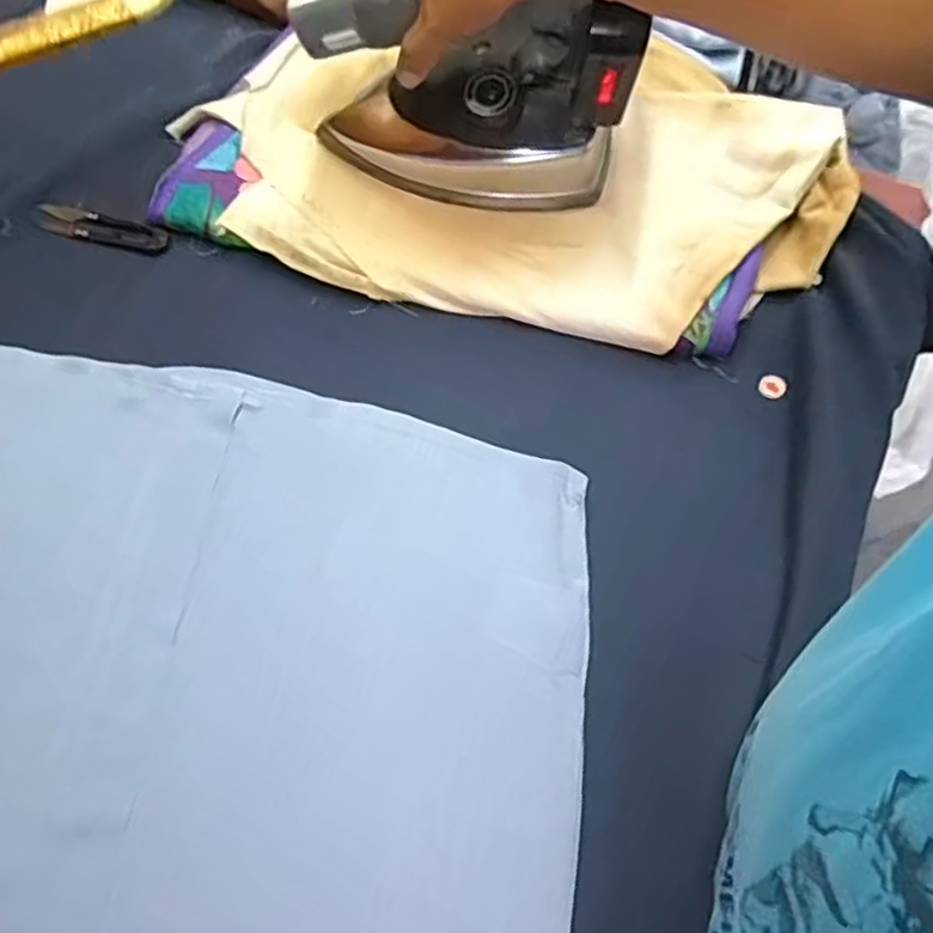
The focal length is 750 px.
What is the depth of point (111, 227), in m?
0.517
